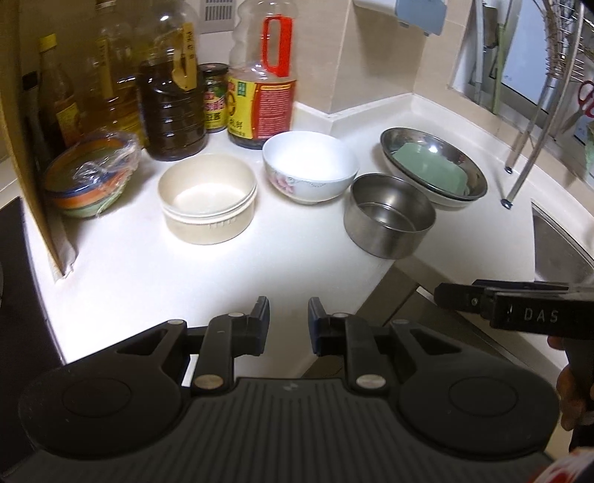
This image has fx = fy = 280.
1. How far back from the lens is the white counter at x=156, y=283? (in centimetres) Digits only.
26.6
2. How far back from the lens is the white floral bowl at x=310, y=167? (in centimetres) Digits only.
39.1
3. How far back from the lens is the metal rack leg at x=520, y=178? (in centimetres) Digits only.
41.4
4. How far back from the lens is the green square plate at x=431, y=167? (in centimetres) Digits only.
47.5
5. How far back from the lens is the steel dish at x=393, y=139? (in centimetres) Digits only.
46.6
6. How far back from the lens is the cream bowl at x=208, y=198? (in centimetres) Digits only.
36.1
